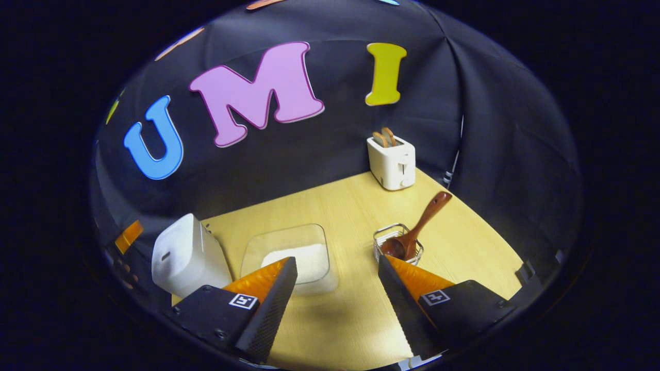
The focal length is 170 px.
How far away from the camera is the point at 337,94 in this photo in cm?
44.0

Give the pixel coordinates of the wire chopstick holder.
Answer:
[379,241]

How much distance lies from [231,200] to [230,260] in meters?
0.30

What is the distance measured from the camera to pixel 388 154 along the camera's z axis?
1.636ft

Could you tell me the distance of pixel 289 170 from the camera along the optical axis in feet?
1.99

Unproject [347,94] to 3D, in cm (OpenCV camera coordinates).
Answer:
(5.5, -35.2, 45.3)

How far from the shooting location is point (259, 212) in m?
0.64

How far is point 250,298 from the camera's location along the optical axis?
0.07 m

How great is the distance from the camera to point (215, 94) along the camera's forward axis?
0.30 metres

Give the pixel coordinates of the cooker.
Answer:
(188, 256)

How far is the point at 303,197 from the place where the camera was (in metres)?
0.67

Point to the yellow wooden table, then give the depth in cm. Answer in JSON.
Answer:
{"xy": [464, 247], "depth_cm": 28.9}

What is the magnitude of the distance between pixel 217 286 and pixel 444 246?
557 millimetres

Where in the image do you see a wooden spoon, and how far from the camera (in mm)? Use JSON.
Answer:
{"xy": [417, 226], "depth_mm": 260}

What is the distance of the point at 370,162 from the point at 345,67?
1.455 feet

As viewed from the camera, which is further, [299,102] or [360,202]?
[360,202]

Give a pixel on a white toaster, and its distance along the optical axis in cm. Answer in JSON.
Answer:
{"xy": [392, 161], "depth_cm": 50.3}

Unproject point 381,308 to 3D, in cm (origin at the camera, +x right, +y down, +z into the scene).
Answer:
(10.2, 27.0, 23.9)

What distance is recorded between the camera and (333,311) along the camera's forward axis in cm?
25.7

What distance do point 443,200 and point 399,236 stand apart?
12.0cm

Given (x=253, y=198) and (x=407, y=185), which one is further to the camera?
(x=253, y=198)

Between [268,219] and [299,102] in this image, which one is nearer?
[299,102]
